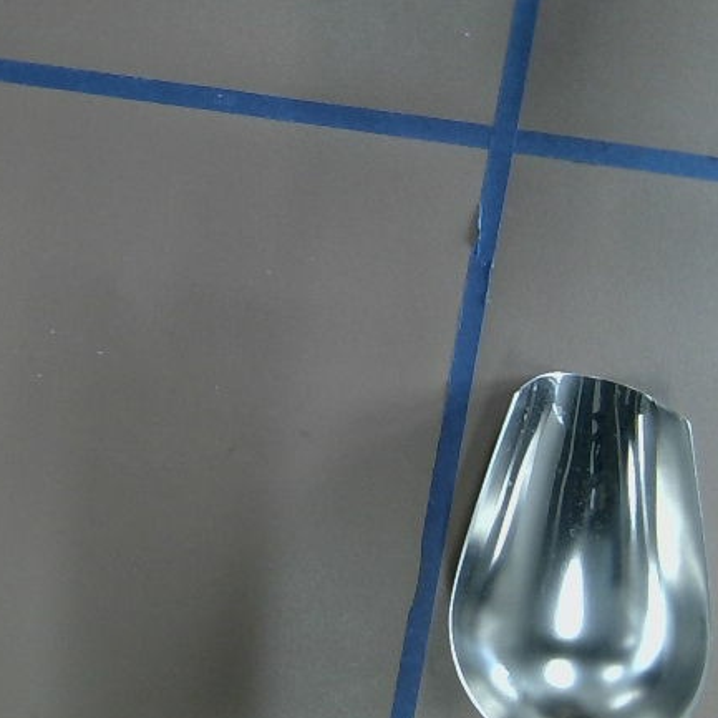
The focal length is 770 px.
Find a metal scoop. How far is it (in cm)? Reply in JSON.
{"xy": [579, 634], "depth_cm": 30.5}
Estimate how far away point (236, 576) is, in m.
0.338
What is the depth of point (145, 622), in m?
0.341
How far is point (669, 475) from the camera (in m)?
0.309
